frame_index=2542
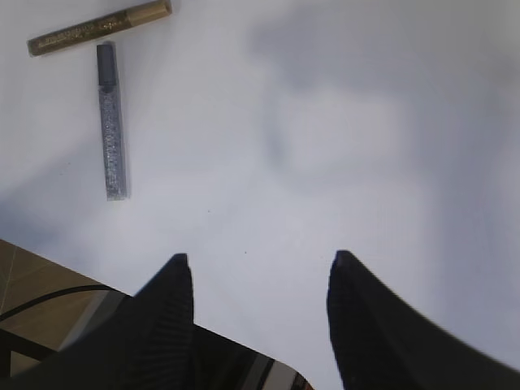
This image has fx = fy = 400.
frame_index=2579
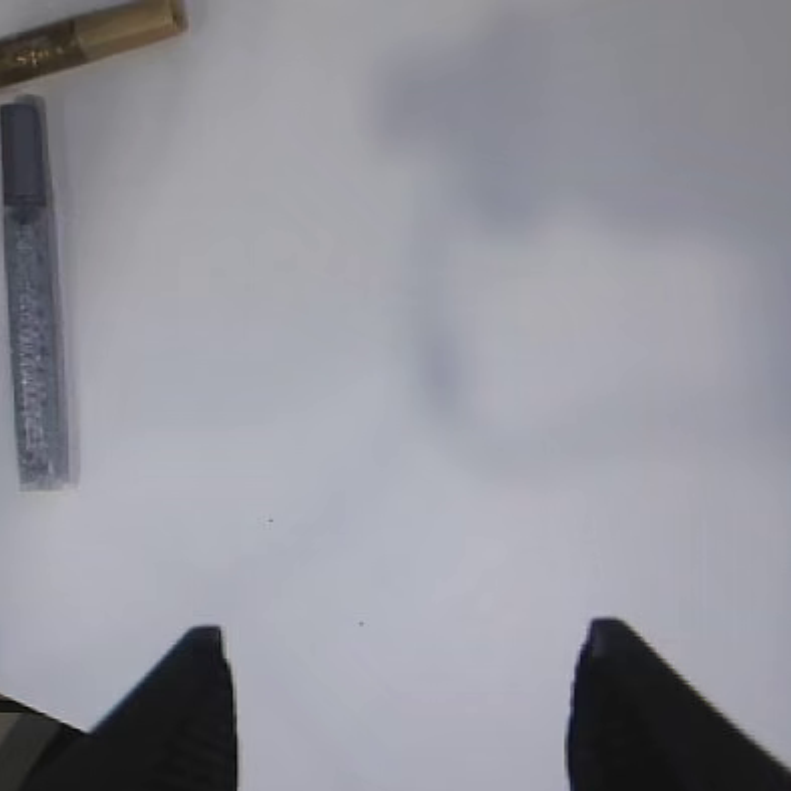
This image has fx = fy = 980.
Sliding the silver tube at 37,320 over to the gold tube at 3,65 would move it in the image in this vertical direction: up.
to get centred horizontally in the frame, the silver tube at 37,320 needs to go right.
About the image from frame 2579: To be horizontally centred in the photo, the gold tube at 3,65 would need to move right.
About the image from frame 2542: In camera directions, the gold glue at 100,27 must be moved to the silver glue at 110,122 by 0.4 centimeters right, 7.6 centimeters down and 1.0 centimeters forward.
